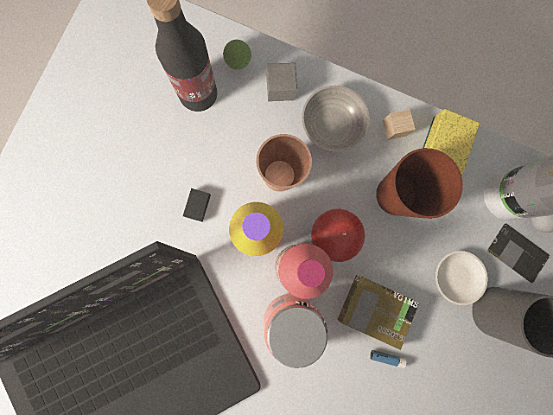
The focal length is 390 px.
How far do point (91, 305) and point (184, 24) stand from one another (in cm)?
34.7

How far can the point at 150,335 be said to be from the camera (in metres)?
0.547

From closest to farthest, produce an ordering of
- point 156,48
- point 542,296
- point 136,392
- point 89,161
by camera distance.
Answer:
point 156,48 → point 542,296 → point 136,392 → point 89,161

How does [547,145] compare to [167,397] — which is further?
[547,145]

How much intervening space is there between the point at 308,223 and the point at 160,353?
283 mm

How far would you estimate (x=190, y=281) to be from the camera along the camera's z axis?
0.558 meters

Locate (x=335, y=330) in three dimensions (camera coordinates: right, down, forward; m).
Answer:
(0.088, 0.183, 0.573)

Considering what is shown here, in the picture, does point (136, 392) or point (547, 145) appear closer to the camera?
point (136, 392)

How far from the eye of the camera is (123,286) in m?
0.463

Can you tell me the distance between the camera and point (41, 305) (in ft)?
1.196

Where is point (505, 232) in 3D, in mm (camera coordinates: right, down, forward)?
(357, 38, 601)

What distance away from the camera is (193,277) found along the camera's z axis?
0.559m

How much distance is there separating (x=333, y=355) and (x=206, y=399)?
0.631 ft

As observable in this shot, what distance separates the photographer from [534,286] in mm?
595

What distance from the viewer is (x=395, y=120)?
22.76 inches

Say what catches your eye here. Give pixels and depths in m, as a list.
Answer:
- cup (421, 185): 0.576 m
- sponge (452, 136): 0.576 m
- block (196, 205): 0.563 m
- bottle (256, 228): 0.416 m

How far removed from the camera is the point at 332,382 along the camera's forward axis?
56.5 cm

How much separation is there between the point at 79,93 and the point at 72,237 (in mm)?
219
